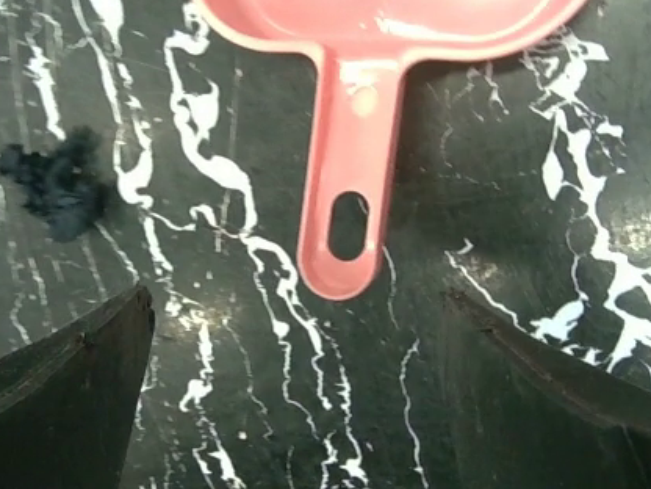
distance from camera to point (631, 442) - 6.7cm
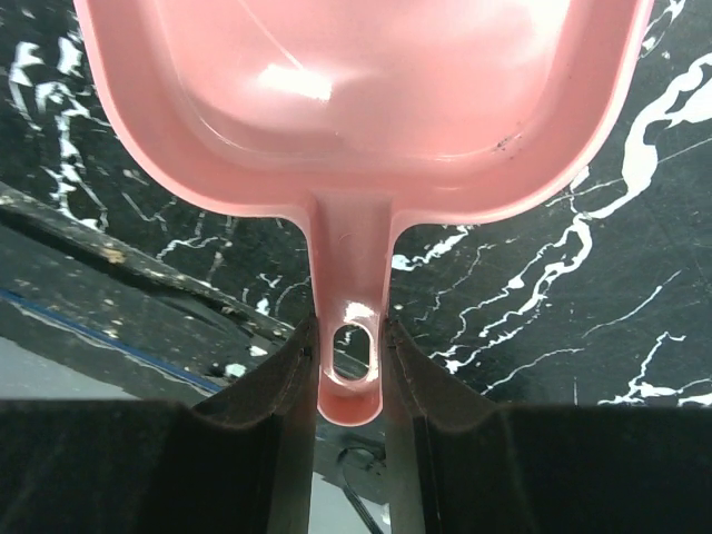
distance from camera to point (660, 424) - 3.3cm
